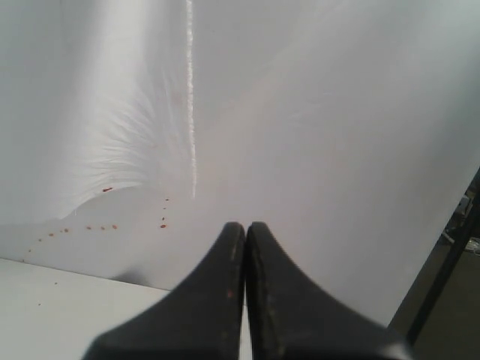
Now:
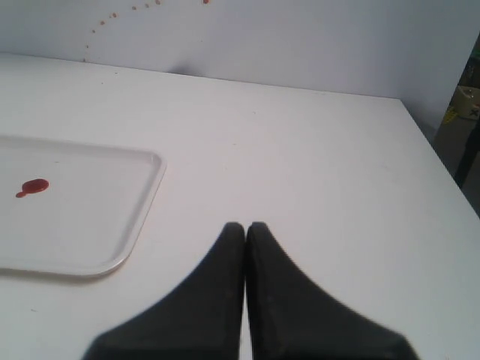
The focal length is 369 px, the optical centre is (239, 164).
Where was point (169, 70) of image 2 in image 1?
[114, 278]
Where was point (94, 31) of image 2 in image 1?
[40, 240]
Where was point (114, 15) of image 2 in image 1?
[66, 230]
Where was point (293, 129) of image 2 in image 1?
out of view
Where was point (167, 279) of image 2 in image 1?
out of view
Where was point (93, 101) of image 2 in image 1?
[27, 342]
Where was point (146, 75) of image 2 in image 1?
[89, 286]
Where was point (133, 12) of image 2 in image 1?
[86, 230]
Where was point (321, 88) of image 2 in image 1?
hidden
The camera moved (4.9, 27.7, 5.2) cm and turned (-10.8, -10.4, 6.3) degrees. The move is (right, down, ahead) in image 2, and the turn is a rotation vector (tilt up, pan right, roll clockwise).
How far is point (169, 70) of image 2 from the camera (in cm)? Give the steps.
Same point in image 1: (114, 278)
Lens distortion: small
With the camera's turn undone = (114, 278) rotated by (10.8, 10.4, -6.3) degrees = (197, 211)
Parallax in y = 211 − 70 = 141 px
Pixels from centre = 211 − 164 = 47 px
Depth = (focal length × move down − pixels from centre × move ahead) ÷ parallax = (369 × 27.7 − 47 × 5.2) ÷ 141 = (10221.3 − 244.4) ÷ 141 = 9976.9 ÷ 141 = 70.8 cm
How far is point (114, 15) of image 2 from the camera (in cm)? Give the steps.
Same point in image 1: (66, 230)
Lens distortion: small
With the camera's turn undone = (66, 230) rotated by (10.8, 10.4, -6.3) degrees = (148, 171)
Parallax in y = 171 − 15 = 156 px
Pixels from centre = 171 − 164 = 7 px
Depth = (focal length × move down − pixels from centre × move ahead) ÷ parallax = (369 × 27.7 − 7 × 5.2) ÷ 156 = (10221.3 − 36.4) ÷ 156 = 10184.9 ÷ 156 = 65.3 cm
